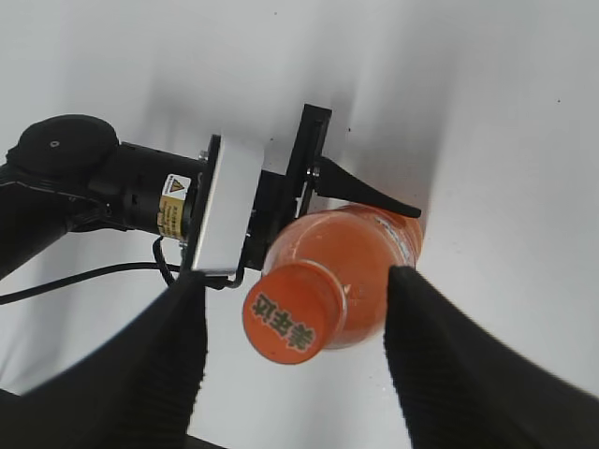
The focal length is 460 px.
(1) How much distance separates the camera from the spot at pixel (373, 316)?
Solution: 216 millimetres.
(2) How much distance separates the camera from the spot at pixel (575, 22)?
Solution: 361 millimetres.
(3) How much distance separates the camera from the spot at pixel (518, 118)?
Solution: 379 millimetres.
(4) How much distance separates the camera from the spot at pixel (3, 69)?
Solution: 530 millimetres.
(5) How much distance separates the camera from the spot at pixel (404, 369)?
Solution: 104 millimetres.
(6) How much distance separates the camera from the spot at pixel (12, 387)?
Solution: 555 millimetres.
